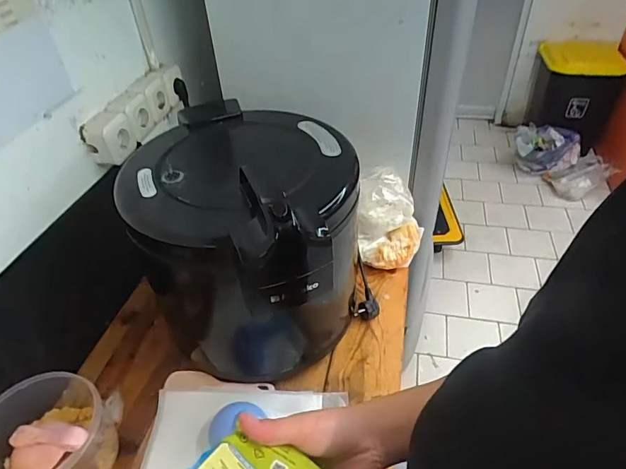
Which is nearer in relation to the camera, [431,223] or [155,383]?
[155,383]

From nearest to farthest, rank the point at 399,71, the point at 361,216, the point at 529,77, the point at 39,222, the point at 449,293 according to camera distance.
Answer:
the point at 39,222 < the point at 361,216 < the point at 399,71 < the point at 449,293 < the point at 529,77

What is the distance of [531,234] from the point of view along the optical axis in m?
1.963

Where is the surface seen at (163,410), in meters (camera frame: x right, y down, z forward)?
(-0.254, 0.299, 0.742)

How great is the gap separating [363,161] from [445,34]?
554 mm

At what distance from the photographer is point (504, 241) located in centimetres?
195.7

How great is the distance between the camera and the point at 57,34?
812 mm

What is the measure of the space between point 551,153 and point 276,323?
2.013 meters

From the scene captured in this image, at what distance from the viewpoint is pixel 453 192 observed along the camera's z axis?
217.7cm

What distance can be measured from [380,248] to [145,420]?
55.4 centimetres

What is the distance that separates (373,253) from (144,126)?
553 mm

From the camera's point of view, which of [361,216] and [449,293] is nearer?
[361,216]

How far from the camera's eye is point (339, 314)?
0.850m

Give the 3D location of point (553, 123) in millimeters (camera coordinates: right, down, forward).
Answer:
(1189, -545, 2155)

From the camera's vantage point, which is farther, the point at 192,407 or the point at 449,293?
the point at 449,293

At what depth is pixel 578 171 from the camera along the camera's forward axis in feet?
7.068

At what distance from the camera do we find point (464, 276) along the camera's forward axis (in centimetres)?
183.7

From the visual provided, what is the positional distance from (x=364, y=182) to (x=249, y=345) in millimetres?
401

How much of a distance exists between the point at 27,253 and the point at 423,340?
1.304m

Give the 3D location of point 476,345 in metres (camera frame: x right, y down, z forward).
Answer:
(0.631, 0.429, 1.682)

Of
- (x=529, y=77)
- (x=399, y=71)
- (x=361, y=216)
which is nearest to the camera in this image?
(x=361, y=216)

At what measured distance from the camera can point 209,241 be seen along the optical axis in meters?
0.546

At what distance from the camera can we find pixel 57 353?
0.797 meters
